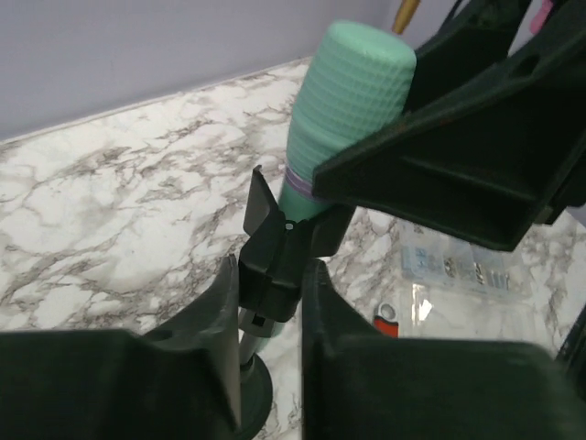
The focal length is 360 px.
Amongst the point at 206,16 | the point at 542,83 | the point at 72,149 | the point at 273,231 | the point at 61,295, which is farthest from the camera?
the point at 206,16

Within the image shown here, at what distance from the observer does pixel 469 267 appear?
0.572 meters

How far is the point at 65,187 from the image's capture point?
47.2cm

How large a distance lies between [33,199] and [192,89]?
316 mm

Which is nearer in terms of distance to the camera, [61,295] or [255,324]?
[255,324]

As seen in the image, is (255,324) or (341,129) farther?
(255,324)

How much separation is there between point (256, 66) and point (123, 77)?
268mm

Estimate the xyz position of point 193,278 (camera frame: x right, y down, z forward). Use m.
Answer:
(-0.034, 0.018, 0.119)

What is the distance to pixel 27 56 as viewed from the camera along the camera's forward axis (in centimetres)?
43.5

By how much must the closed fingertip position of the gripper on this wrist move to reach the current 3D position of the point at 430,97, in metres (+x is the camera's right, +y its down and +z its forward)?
(0.071, -0.079, 0.021)

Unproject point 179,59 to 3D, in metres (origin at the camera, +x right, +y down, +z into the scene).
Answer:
(-0.190, -0.268, 0.579)

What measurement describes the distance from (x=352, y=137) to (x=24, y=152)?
52.4cm

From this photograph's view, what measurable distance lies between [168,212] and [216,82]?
301 mm

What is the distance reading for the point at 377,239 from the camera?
0.565 m

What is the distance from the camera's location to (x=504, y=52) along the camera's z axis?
6.19 inches

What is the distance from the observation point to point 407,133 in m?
0.125

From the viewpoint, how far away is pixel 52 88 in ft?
1.581

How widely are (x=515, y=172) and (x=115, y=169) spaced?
0.510 meters

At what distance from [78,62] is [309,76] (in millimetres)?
476

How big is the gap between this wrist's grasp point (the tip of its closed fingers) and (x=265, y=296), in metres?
0.014

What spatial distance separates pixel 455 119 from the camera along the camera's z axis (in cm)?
12.0

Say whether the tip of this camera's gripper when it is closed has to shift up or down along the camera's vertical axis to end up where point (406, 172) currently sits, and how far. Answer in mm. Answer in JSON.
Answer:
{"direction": "up", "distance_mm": 38}

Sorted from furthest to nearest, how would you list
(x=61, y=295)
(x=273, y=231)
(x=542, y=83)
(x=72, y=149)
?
(x=72, y=149), (x=61, y=295), (x=273, y=231), (x=542, y=83)

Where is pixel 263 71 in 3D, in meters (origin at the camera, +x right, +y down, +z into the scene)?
(-0.065, -0.305, 0.717)

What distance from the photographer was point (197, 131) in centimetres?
58.6

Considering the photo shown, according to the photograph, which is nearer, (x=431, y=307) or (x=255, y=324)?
(x=255, y=324)

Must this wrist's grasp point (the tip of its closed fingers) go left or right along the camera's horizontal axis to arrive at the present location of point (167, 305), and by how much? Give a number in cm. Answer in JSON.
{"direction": "left", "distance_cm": 2.8}
